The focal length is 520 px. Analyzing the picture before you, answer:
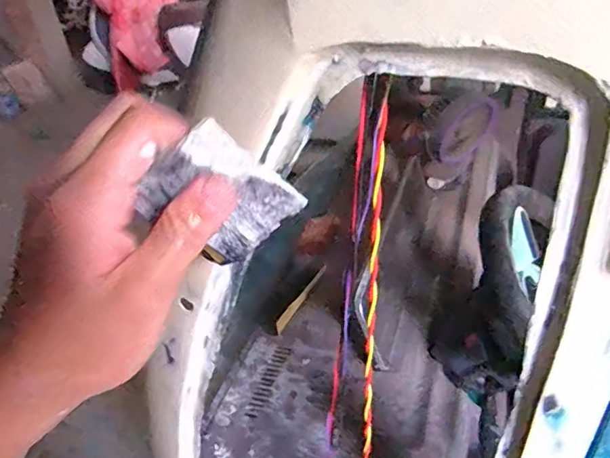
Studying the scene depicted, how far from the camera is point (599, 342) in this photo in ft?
0.843

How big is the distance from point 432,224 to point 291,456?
0.559 meters

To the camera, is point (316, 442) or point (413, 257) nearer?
point (316, 442)

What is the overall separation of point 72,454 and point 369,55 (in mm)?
2021

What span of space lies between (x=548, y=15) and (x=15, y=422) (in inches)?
10.39

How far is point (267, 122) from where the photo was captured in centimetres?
23.9

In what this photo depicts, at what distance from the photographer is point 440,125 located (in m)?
1.035

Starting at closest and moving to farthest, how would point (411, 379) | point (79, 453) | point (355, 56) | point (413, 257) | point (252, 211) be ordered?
point (355, 56) < point (252, 211) < point (411, 379) < point (413, 257) < point (79, 453)

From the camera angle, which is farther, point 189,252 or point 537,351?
point 537,351

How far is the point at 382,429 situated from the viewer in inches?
27.07

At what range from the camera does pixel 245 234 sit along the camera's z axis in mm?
263

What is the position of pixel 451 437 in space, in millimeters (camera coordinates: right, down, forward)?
(188, 268, 673)

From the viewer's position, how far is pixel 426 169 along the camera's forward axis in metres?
1.088

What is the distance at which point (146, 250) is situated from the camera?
22.2cm

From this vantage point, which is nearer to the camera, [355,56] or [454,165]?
[355,56]

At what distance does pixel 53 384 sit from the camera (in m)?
0.216

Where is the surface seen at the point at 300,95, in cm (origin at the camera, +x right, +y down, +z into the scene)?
(-0.2, -5.9, 23.2)

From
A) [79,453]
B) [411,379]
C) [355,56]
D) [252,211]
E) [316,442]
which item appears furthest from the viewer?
[79,453]

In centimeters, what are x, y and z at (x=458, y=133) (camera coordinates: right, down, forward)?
(30.6, -19.0, 104.2)

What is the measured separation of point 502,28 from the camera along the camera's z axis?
185 mm

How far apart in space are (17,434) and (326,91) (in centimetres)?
20.3

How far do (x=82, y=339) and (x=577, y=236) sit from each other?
21.3 cm

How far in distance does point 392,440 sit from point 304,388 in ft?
0.440
